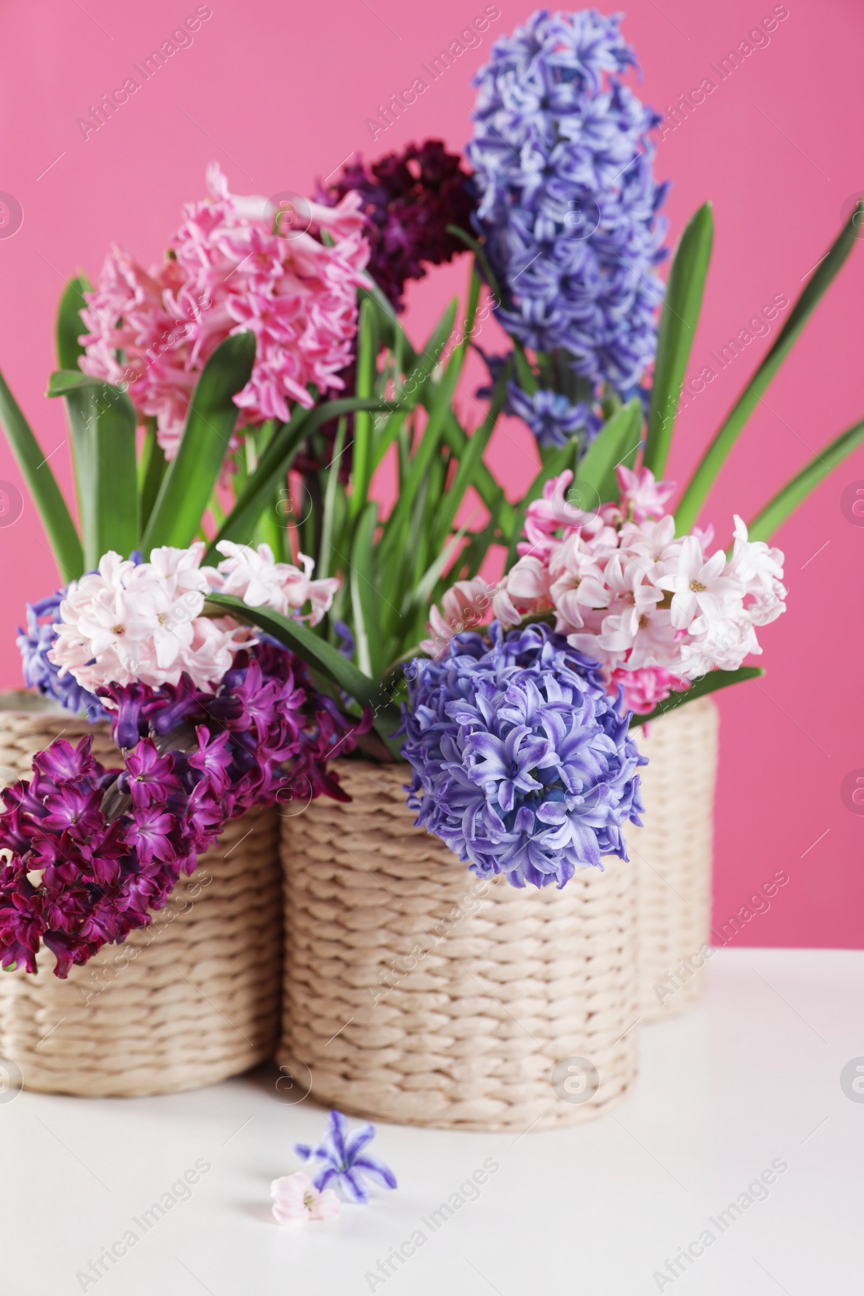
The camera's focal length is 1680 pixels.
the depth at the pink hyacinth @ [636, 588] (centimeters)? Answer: 60 cm.
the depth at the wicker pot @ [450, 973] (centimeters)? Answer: 65 cm.
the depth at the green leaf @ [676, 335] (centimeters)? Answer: 71 cm.
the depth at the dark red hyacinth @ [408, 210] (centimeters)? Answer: 79 cm.
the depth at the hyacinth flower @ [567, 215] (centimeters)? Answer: 74 cm.
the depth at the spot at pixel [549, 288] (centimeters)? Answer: 75 cm.
